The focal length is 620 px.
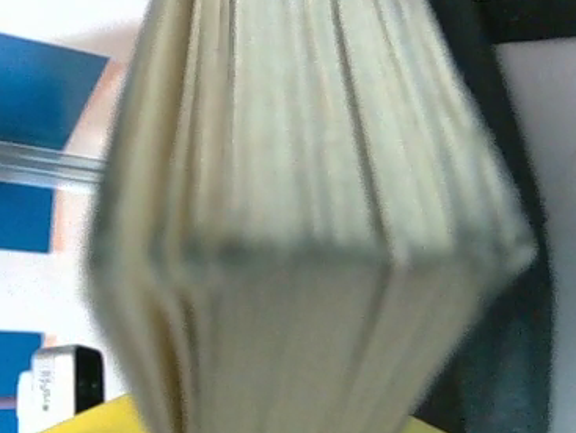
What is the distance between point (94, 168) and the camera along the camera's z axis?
883mm

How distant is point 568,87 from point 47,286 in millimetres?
707

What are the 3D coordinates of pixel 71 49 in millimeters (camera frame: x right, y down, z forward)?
(-233, -179, 633)

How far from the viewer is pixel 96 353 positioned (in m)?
0.329

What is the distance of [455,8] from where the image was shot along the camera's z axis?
0.344 m

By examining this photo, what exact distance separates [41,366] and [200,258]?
0.953 feet

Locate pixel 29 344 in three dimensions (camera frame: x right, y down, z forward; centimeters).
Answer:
(-33.7, 16.7, 78.2)

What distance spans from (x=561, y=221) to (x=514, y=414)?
3.67 inches

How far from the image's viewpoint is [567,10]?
310 mm

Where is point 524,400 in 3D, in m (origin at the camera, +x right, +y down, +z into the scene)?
(0.099, 0.077, 0.273)

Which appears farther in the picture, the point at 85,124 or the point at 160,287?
the point at 85,124

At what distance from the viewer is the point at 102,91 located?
0.717 metres

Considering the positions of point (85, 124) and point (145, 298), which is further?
point (85, 124)

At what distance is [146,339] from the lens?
47mm

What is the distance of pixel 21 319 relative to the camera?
78.7 centimetres

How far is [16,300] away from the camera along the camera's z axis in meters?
0.790

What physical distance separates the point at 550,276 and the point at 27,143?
0.727 m

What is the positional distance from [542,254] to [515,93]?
0.302ft

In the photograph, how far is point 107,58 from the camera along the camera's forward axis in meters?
0.656

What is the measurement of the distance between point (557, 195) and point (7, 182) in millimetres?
743
